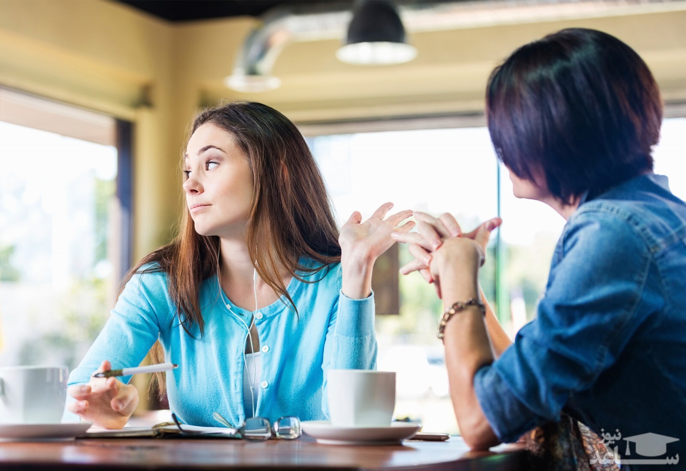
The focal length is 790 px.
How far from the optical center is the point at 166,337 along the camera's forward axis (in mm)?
1764

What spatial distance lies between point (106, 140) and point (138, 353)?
12.4 feet

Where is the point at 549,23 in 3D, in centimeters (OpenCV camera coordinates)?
(125, -128, 476)

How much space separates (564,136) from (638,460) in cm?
45

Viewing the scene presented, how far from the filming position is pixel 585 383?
3.31 ft

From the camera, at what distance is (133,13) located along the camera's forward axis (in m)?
5.14

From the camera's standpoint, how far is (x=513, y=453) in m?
1.06

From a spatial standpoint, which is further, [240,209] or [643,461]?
[240,209]

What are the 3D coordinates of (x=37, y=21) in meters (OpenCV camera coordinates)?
(-1.67, -1.18, 4.33)

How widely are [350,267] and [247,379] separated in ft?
1.18

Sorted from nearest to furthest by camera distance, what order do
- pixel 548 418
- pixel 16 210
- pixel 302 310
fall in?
pixel 548 418 < pixel 302 310 < pixel 16 210

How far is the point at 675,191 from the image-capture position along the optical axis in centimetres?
480

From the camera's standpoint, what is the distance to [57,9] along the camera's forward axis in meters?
4.47

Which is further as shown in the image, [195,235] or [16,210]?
[16,210]

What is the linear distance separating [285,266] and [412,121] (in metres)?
3.77

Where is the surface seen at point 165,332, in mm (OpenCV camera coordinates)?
(-394, 217, 1756)

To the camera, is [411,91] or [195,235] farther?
[411,91]

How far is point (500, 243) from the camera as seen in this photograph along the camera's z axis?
17.1 ft

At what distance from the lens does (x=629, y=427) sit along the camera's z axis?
1.06 meters

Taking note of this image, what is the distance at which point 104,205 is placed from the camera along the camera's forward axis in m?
5.16

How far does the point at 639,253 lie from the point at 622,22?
4.05 m

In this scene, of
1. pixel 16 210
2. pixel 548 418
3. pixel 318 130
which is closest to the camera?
pixel 548 418

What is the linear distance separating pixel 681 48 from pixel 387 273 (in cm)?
220
